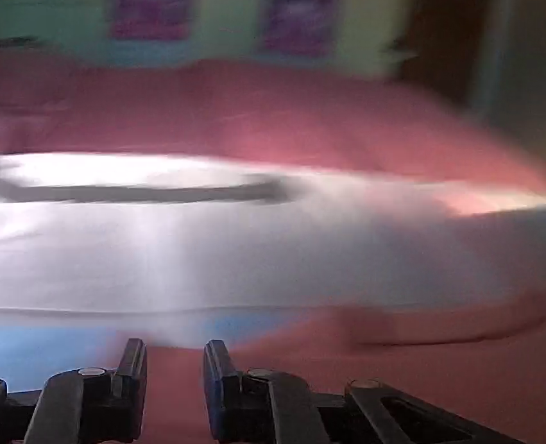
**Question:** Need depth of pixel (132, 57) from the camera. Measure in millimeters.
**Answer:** 2265 millimeters.

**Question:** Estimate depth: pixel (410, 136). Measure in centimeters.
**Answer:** 146.0 centimeters.

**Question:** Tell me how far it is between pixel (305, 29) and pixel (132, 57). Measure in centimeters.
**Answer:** 92.2 centimeters.

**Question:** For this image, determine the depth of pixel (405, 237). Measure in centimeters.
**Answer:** 37.2 centimeters.

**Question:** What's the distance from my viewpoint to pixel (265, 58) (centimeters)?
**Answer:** 251.7 centimeters.

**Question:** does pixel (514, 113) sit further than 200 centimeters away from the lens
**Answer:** Yes.

